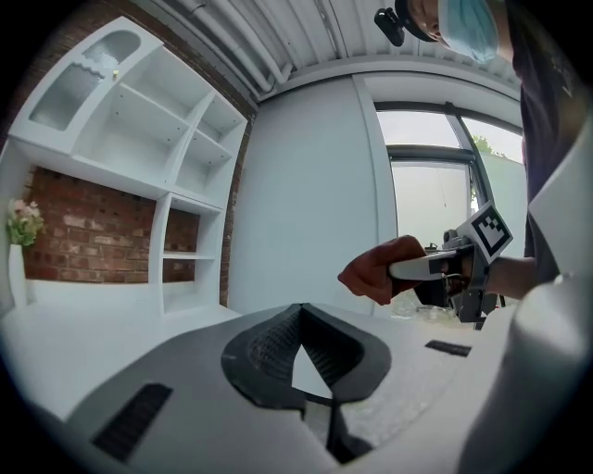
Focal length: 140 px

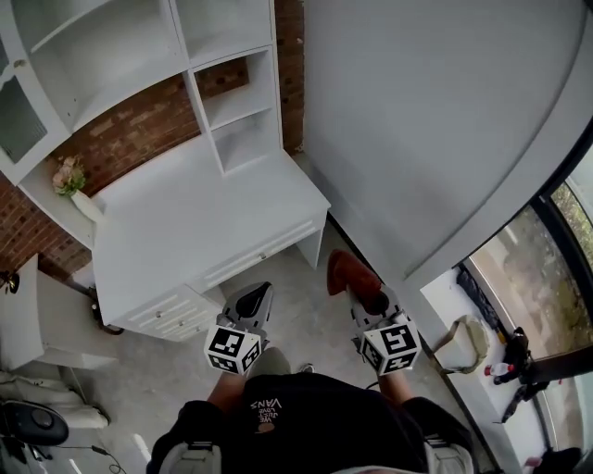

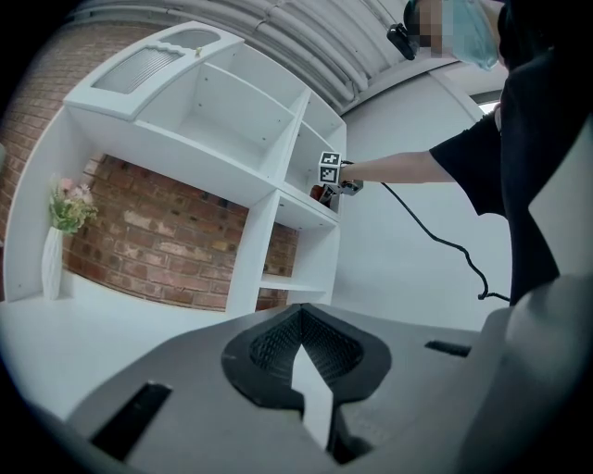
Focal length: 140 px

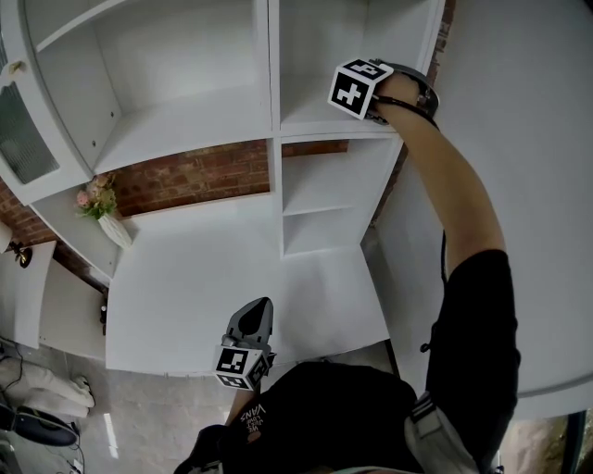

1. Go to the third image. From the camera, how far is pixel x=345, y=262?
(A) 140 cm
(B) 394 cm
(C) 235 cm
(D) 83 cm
(D) 83 cm
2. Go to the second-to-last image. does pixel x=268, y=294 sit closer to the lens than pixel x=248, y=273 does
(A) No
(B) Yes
(A) No
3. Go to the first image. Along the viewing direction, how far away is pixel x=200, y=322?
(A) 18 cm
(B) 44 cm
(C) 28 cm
(B) 44 cm
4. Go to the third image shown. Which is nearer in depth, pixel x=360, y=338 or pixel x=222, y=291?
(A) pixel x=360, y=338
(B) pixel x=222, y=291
(A) pixel x=360, y=338
